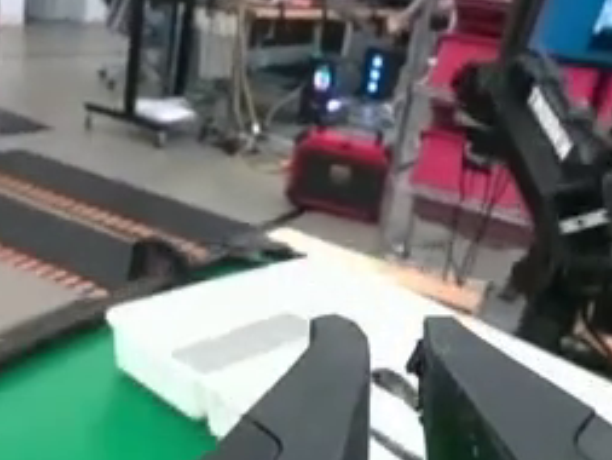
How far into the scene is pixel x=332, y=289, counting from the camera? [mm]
Its depth is about 819 mm.
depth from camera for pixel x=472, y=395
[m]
0.079 m from the camera.
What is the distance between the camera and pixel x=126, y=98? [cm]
About 490.4 cm.
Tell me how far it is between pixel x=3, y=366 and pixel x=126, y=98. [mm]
approx 4454 mm
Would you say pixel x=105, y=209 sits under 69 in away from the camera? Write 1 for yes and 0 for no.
0
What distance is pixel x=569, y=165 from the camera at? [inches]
That's 29.4 in.
